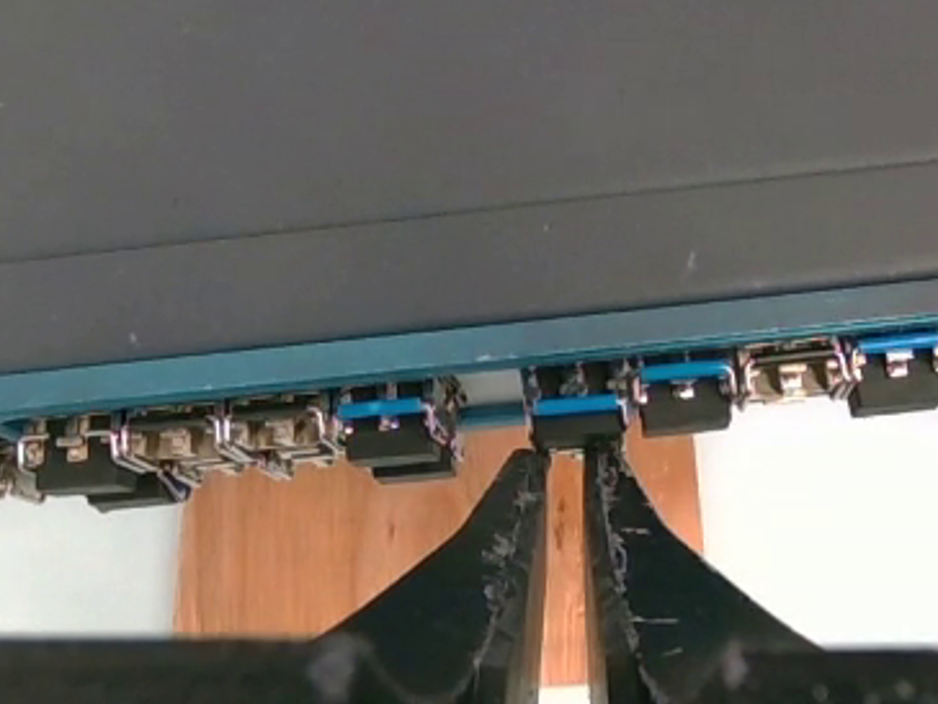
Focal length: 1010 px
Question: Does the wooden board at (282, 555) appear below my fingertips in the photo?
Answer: Yes

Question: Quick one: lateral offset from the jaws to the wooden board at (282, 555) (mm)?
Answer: Left: 119 mm

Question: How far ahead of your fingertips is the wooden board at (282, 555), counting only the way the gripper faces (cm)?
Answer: 11.9 cm

